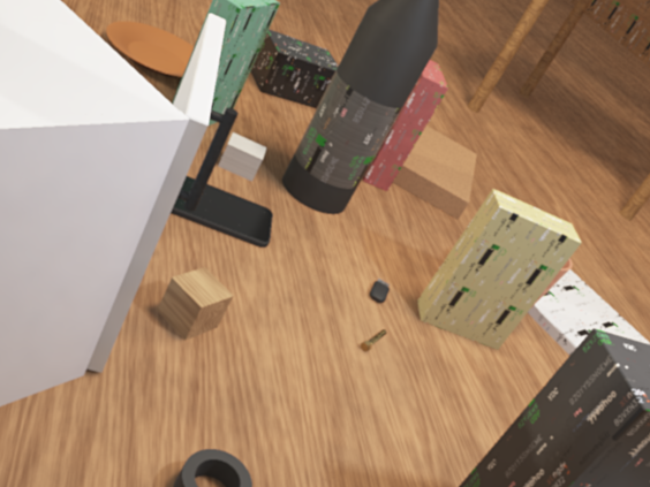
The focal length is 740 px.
1. The box at pixel (407, 128) nearer to the lens than the bottle at pixel (368, 91)?
no
2. Answer this for the image: the surface at (447, 294) closer to the camera than the surface at (156, 62)?
yes
3. Which is closer: the surface at (331, 351), the surface at (28, 180)?
surface at (28, 180)
4. Please give distance of the bottle at pixel (368, 91) from the box at pixel (407, 128). [millimeters] Digits only.
174
5. the depth at the surface at (537, 442) (millimeters)? Digits only.
510
6. Work out how far the surface at (415, 388) is from the camera's viewpoint. [millimeters] Digits only.
702
7. Report the depth value at the surface at (480, 260). [millimeters] Digits only.
755
